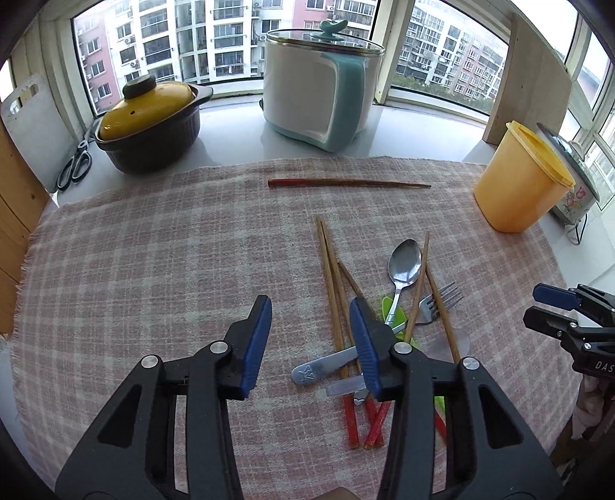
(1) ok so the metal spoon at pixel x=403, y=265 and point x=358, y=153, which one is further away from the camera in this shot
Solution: point x=358, y=153
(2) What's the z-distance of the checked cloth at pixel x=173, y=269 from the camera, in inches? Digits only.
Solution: 7.8
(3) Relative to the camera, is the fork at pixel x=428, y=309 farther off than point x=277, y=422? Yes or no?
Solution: Yes
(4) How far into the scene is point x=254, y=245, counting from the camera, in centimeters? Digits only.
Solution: 22.2
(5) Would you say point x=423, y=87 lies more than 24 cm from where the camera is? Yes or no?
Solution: Yes
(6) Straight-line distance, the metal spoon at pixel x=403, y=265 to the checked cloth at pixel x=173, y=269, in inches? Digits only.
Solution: 8.7
